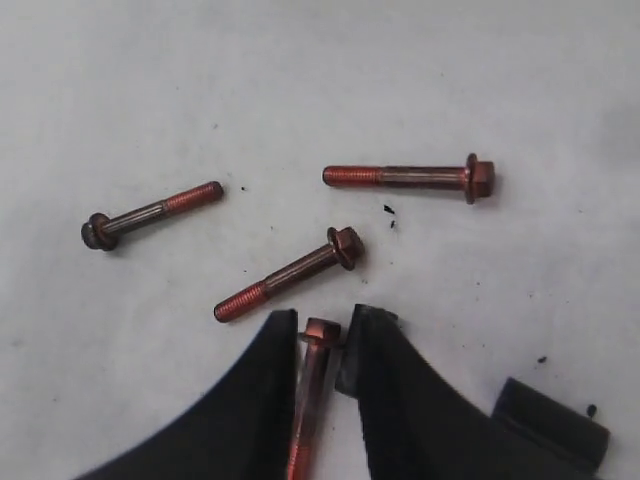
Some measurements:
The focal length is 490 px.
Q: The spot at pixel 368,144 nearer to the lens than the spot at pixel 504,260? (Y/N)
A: N
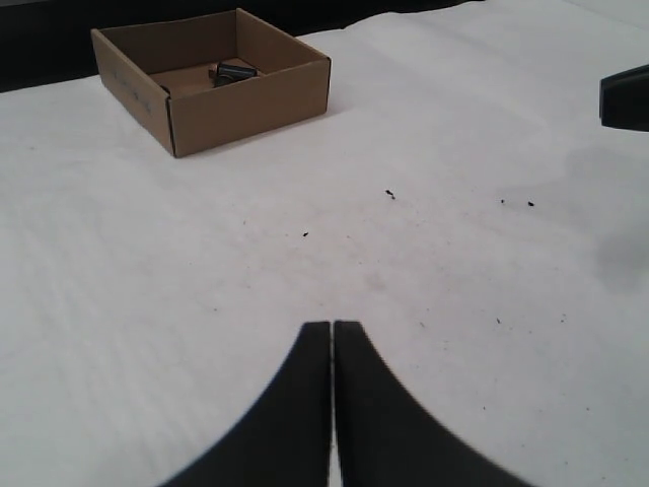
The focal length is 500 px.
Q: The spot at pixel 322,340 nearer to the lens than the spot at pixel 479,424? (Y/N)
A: Y
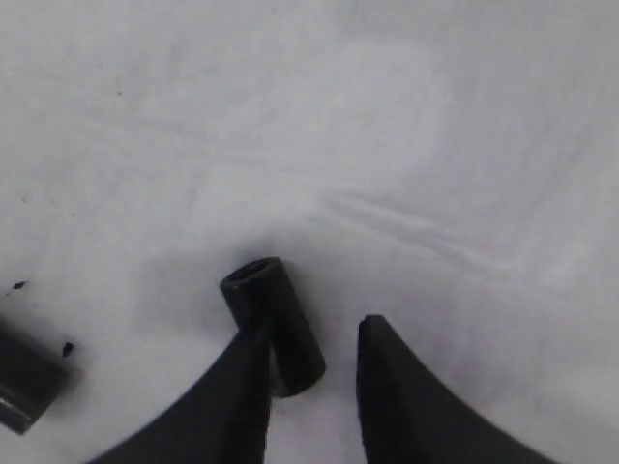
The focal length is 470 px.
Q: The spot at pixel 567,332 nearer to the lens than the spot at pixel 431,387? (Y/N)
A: N
